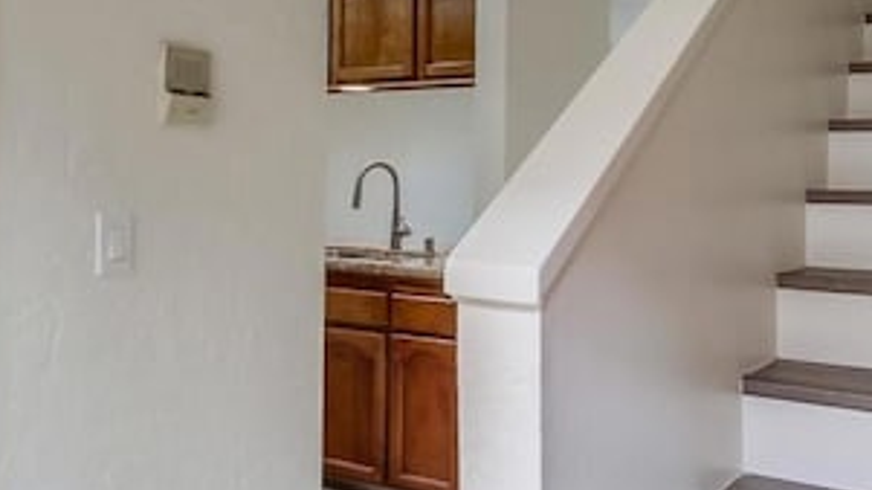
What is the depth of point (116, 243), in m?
1.91
